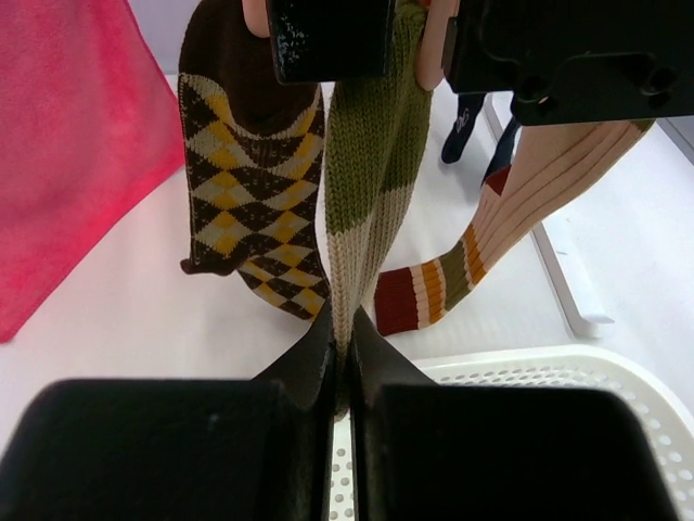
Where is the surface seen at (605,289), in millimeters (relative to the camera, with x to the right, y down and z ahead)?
(277, 28, 454)

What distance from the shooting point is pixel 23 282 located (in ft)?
1.211

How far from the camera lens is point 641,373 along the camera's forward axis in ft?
1.010

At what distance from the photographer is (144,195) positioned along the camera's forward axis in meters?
0.460

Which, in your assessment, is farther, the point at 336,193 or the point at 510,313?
the point at 510,313

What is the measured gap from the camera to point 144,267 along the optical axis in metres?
0.412

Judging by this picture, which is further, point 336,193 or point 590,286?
point 590,286

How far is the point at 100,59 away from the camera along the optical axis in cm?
35.8

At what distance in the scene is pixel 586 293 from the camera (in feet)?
1.396

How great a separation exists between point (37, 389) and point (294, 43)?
1.259 feet

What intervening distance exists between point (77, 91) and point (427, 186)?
1.194 feet

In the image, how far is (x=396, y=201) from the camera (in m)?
0.131

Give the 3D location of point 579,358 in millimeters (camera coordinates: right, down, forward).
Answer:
(173, 71, 315)

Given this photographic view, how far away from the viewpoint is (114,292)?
1.294 ft

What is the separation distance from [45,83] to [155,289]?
0.188 meters

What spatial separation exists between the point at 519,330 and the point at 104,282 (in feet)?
1.318

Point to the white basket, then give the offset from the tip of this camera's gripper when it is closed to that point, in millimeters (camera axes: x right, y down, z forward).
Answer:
(521, 364), offset (131, 56, 163)

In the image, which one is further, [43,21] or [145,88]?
[145,88]
